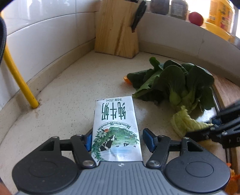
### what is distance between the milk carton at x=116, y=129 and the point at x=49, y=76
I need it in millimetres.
approx 263 mm

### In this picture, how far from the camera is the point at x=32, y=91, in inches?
The depth is 8.4 in.

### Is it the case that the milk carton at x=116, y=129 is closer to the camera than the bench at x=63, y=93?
Yes

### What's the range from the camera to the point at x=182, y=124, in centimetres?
15.9 cm or so.

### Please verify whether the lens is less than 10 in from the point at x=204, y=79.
Yes

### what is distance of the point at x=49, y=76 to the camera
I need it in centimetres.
25.9 cm, roughly.

